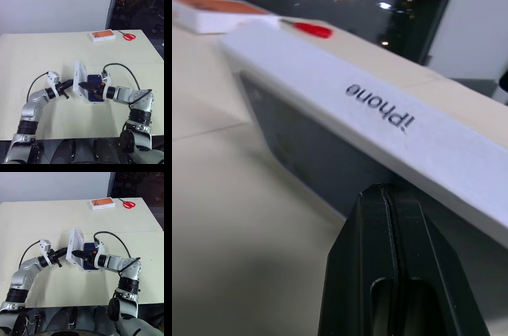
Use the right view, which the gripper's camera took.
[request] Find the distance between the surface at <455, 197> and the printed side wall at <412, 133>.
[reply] 1.0 inches.
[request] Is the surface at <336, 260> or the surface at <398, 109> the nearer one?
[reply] The surface at <336, 260>.
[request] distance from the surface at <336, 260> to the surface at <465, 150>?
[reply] 2.2 inches.
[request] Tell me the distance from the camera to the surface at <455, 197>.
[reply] 3.2 inches.
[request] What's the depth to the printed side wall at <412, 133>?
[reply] 3.6 inches.
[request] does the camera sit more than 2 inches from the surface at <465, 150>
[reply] Yes.
